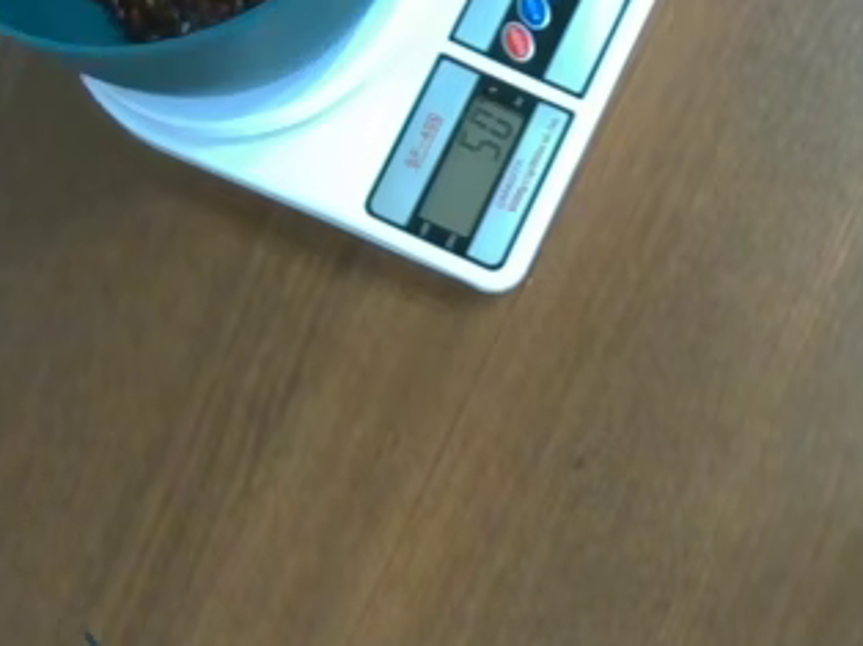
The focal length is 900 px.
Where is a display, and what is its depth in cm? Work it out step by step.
Location: (471, 169)
Opposite edges: (443, 226), (502, 105)
Span in the image = √((502 − 443)² + (226 − 105)²) = 135 px
Real span ≈ 5.1 cm
Depth = focal length × real span / span in the image = 900 × 5.1 / 135 = 34.0 cm
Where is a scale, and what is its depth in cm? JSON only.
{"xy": [416, 138], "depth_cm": 33.1}
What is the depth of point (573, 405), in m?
0.33
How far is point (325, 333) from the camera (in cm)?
34.3
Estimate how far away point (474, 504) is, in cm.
32.8
